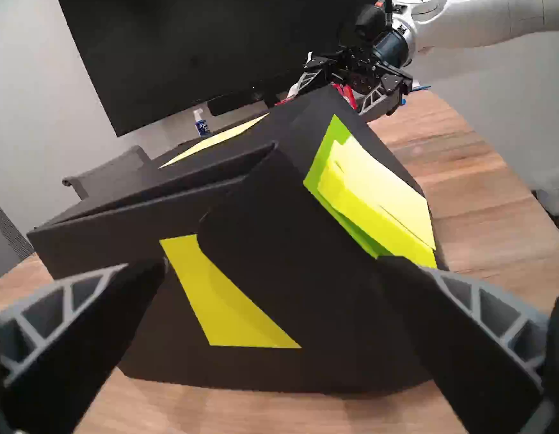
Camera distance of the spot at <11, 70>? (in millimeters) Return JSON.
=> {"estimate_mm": 1607}
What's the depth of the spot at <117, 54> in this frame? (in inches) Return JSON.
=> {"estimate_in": 50.7}
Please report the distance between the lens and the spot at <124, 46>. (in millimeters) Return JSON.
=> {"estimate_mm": 1262}
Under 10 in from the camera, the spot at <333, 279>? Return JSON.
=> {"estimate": true}
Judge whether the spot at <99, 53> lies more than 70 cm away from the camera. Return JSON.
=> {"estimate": true}
